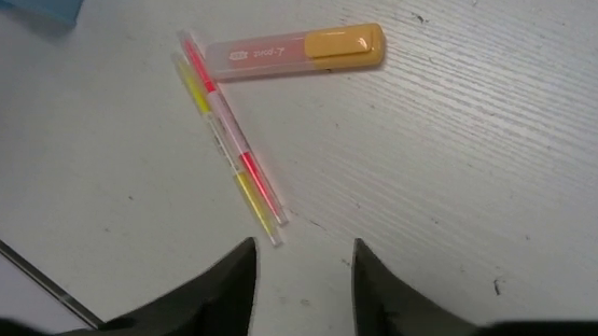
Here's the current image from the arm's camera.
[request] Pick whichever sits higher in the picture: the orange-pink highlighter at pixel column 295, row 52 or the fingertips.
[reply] In the picture, the orange-pink highlighter at pixel column 295, row 52 appears higher than the fingertips.
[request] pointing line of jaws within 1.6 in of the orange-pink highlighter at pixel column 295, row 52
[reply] Yep.
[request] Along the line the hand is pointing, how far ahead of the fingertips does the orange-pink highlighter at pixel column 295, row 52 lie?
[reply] 0.150 m or so.
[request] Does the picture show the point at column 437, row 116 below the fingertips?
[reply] Nope.
